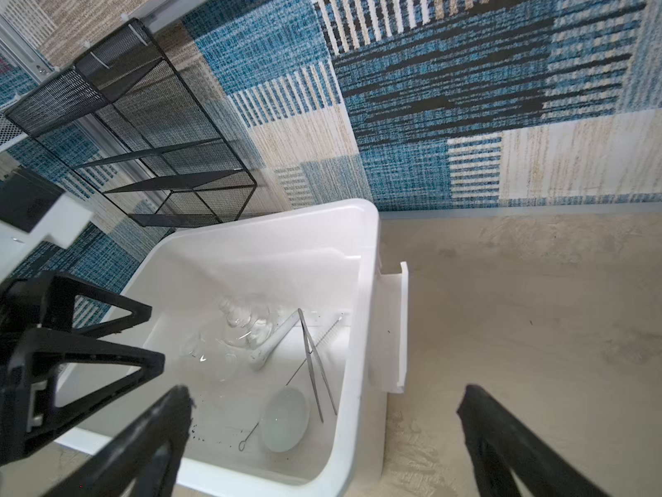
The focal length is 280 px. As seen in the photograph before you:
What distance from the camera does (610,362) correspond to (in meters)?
0.273

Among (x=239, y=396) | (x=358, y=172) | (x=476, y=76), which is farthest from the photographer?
(x=358, y=172)

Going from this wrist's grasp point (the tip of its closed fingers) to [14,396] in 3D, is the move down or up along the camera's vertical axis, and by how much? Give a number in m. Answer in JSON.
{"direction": "down", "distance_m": 0.023}

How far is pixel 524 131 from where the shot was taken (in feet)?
1.218

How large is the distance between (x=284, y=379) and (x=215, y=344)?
0.120m

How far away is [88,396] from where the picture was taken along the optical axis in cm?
18.3

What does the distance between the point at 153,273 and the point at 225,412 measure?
0.668 feet

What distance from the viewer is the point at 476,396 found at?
0.089 m

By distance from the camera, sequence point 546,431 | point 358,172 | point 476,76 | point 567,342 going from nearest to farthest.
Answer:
point 546,431
point 567,342
point 476,76
point 358,172

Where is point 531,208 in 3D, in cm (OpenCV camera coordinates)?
(30.0, -5.5, 42.2)

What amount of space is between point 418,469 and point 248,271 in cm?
29.7

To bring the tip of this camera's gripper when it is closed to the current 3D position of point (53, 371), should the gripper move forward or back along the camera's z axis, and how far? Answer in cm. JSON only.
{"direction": "forward", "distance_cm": 6.1}

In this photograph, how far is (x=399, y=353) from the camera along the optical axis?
205mm

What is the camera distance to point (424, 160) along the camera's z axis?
17.78 inches

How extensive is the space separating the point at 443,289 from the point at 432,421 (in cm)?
15.3

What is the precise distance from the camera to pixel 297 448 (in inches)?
12.71

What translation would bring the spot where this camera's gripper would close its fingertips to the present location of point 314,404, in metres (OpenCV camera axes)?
(-0.018, 0.129, 0.251)

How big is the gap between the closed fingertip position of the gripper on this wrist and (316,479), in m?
0.088

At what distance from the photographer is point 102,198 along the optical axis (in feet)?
2.305

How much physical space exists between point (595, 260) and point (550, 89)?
19.6cm

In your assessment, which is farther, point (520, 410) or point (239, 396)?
point (239, 396)

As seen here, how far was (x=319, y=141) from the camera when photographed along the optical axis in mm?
497

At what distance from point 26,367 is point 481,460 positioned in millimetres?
213

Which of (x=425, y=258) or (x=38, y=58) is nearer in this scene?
(x=425, y=258)

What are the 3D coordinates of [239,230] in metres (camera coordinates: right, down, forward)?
(-0.118, -0.021, 0.357)

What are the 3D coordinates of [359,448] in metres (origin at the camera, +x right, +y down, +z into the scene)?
(0.016, 0.106, 0.159)

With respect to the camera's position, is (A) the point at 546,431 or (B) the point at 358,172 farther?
(B) the point at 358,172
